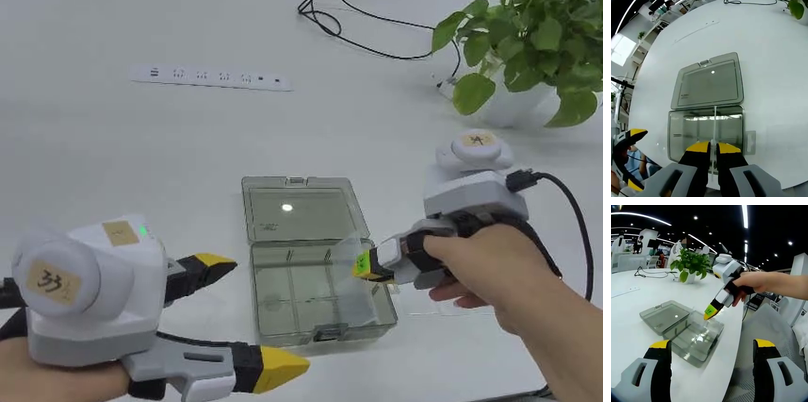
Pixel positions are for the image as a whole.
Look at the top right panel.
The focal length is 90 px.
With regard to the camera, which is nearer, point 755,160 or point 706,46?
point 755,160

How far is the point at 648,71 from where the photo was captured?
0.481 metres

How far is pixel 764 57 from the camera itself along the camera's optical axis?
175mm

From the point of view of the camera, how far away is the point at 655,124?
290mm

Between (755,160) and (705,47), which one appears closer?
(755,160)

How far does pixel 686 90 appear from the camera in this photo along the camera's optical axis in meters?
0.217

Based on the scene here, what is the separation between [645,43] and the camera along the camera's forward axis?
7.931ft

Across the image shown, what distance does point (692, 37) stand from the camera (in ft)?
1.110

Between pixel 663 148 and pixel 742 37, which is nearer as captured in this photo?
pixel 742 37

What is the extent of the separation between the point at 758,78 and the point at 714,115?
4.75 inches

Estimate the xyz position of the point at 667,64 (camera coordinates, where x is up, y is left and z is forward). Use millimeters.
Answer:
(154, 188, 363)

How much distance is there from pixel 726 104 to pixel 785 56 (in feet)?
0.624

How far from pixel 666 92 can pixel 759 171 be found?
1.063ft

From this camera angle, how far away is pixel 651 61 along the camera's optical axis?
512 mm

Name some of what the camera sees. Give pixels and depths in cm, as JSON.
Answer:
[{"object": "box", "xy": [673, 139], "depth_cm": 19.0}]

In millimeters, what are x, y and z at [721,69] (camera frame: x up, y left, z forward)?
(63, -26, 193)

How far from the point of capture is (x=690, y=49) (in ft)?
1.017

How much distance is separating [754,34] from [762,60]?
10.7cm
